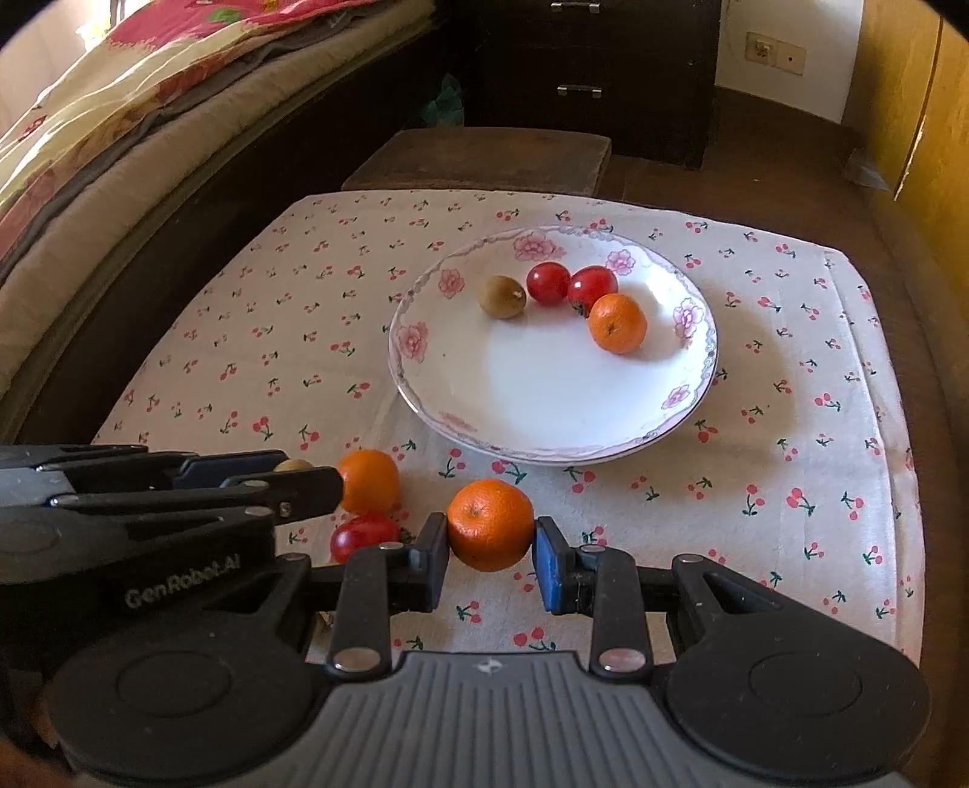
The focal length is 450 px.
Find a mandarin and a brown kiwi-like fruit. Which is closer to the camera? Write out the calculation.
Mandarin: pixel (489, 515), depth ≈ 13.5 cm
Brown kiwi-like fruit: pixel (502, 299), depth ≈ 27.1 cm
Depths: 13.5 < 27.1
Answer: mandarin
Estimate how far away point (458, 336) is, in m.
0.278
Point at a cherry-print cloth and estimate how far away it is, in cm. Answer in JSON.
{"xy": [788, 480], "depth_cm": 20.6}
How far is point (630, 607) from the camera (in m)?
0.071
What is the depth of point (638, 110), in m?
0.742
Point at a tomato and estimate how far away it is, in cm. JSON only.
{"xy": [590, 283], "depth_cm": 26.1}
